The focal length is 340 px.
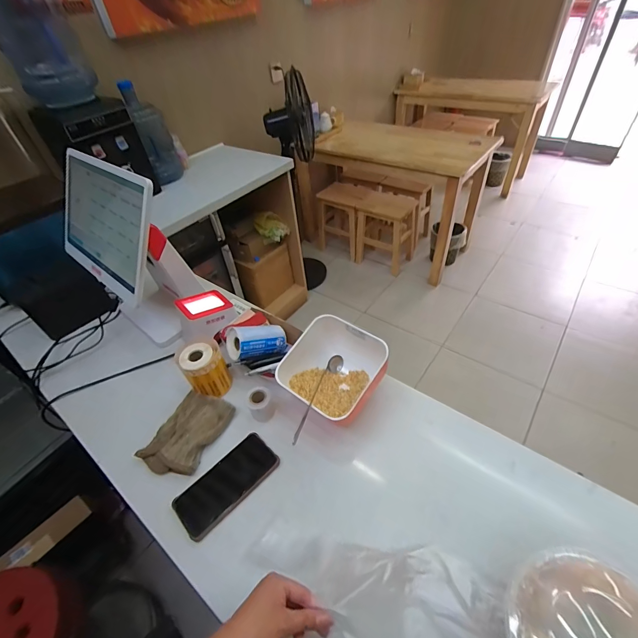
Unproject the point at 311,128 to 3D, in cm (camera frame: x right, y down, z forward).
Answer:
(-4.2, -101.4, 179.5)

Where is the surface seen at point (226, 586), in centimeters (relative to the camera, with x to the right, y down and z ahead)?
(-12.6, 36.2, 45.6)

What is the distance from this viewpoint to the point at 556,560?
0.374m

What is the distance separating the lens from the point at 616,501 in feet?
1.632

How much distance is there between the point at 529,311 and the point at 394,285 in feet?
2.800

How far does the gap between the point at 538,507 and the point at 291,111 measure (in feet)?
6.028

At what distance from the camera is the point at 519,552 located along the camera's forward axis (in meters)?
0.477

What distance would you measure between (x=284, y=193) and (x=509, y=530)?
167.9 cm

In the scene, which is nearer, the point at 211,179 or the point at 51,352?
the point at 51,352

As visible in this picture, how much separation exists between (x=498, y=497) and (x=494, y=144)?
2164 millimetres

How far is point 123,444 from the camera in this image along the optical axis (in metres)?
0.688

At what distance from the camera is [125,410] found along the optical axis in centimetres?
71.5

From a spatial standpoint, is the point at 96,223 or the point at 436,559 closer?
the point at 436,559

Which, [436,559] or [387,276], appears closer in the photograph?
[436,559]

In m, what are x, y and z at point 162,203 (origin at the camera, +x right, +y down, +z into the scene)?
(-0.672, -0.493, 1.446)

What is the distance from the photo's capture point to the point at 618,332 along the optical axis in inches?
77.10

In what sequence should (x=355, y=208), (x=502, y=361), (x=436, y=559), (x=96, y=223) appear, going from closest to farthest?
1. (x=436, y=559)
2. (x=96, y=223)
3. (x=502, y=361)
4. (x=355, y=208)

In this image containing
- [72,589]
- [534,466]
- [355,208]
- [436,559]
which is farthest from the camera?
[355,208]

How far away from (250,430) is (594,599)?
1.643ft

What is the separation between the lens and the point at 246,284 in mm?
1872

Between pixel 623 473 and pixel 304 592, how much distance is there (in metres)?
1.668

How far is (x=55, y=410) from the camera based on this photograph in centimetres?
71.7

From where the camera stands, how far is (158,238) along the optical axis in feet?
2.386
